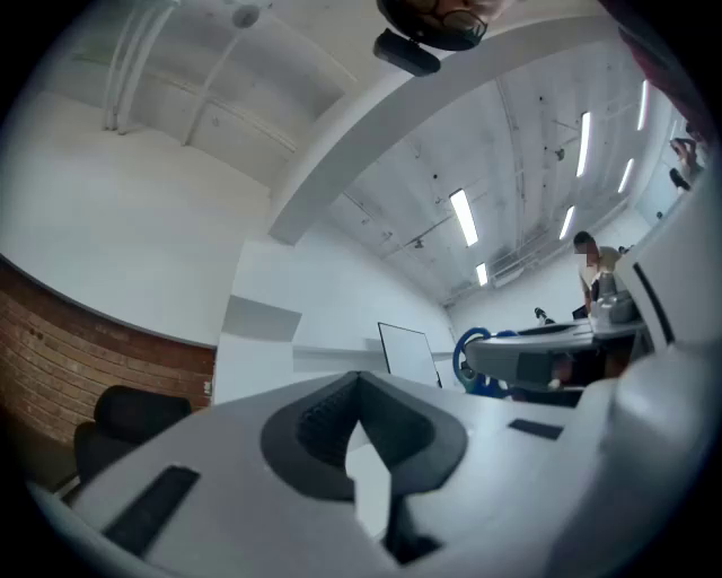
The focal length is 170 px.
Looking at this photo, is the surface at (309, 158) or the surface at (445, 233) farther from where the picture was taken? I think the surface at (445, 233).
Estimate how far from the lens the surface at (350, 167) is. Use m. About 0.78 m.
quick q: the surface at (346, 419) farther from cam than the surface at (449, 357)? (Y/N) N
